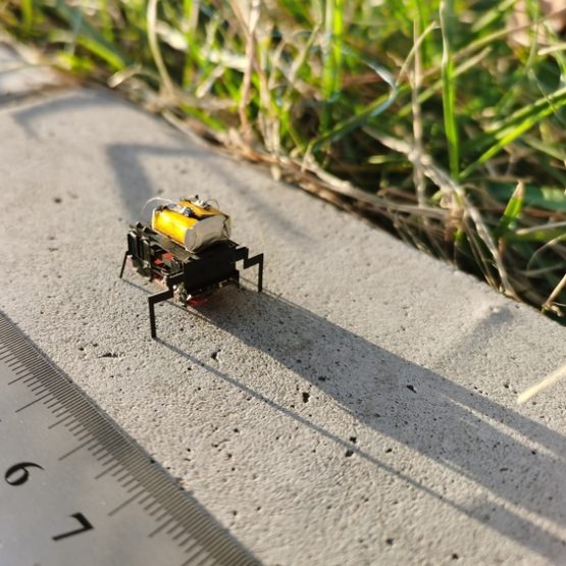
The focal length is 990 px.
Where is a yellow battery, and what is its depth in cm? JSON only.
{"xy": [191, 224], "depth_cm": 14.8}
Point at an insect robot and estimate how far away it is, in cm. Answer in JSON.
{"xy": [186, 251], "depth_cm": 15.0}
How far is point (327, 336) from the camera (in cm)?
15.4
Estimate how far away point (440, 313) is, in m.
0.16
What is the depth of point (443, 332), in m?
0.15
